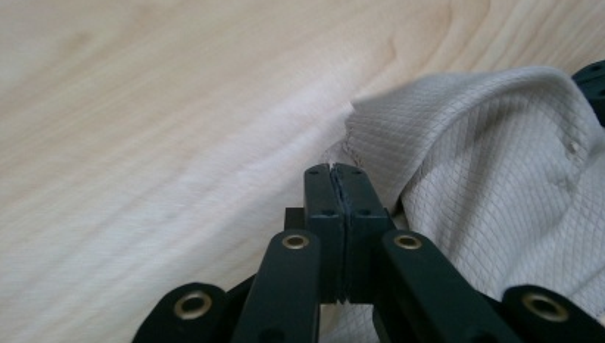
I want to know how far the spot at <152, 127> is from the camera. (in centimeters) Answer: 14.8cm
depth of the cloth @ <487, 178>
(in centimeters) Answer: 9.8cm
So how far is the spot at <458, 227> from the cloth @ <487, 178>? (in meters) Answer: 0.017m
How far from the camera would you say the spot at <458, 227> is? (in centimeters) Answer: 9.9cm
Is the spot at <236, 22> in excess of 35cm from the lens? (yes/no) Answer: no
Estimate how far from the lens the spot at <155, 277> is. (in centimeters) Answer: 12.3cm
